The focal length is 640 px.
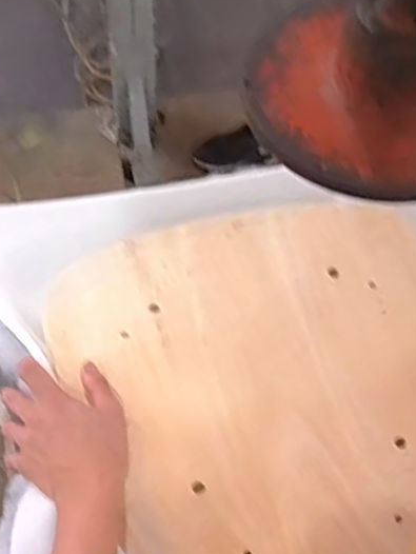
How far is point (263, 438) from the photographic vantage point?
0.613 m

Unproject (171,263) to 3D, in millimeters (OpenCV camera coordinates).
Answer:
(-41, -13, 720)

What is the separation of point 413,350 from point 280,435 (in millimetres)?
171

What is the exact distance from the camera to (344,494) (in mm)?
580

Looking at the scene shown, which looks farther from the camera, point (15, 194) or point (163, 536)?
point (15, 194)

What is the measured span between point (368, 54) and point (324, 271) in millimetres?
400

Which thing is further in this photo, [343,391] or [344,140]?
[343,391]

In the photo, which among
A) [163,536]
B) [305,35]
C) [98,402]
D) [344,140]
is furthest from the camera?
[98,402]

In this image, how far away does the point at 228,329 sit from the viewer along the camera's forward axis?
2.234ft

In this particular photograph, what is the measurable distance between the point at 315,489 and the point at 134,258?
315 mm

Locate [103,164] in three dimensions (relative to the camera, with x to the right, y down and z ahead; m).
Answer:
(-0.310, -0.322, 1.960)

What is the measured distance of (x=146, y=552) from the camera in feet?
1.767

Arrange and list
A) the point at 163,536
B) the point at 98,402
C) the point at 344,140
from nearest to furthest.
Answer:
the point at 344,140 → the point at 163,536 → the point at 98,402

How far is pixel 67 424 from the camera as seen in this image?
22.46 inches

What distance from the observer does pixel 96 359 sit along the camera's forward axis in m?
0.647

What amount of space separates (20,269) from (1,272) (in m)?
0.021

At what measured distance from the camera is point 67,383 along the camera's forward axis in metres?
0.625

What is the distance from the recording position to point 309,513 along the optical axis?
0.570m

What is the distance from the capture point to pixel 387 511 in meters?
0.572

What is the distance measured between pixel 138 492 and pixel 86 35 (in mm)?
2292

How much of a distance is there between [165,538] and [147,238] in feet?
1.107

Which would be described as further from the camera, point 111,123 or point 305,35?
point 111,123

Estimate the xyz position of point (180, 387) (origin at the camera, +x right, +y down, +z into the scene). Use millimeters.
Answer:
(-28, 111, 637)
